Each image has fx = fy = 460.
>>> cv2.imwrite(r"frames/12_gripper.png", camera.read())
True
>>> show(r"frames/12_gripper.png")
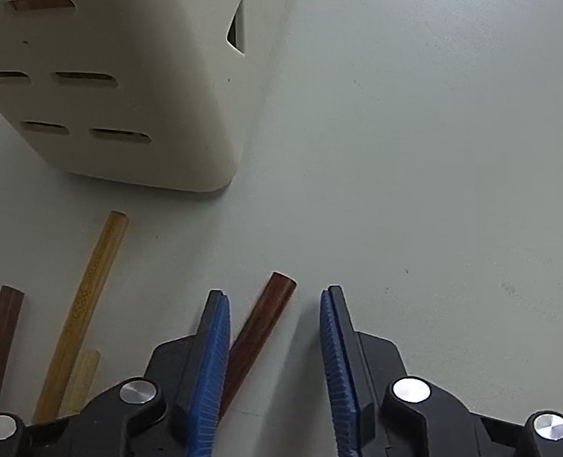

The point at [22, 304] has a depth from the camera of 5.4 inches.
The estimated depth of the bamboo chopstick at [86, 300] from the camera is 5.3 inches.
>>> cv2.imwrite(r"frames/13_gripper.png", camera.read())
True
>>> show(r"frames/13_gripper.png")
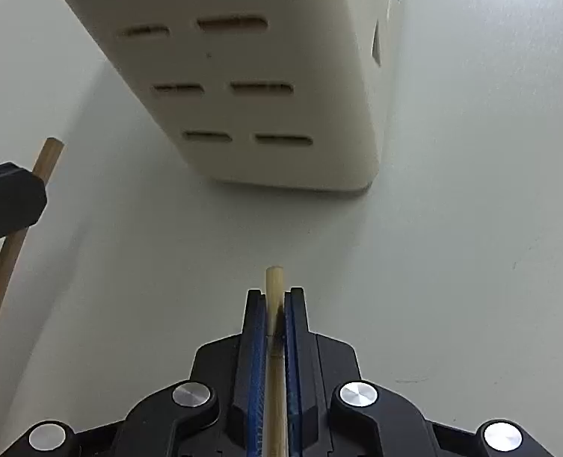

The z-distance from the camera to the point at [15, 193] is 5.3 inches.
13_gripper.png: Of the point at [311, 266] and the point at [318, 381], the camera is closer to the point at [318, 381].
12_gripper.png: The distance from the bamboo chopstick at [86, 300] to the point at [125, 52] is 3.2 inches.
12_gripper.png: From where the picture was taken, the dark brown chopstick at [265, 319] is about 5.0 inches away.
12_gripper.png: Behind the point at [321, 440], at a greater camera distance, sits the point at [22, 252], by 1.1 inches.
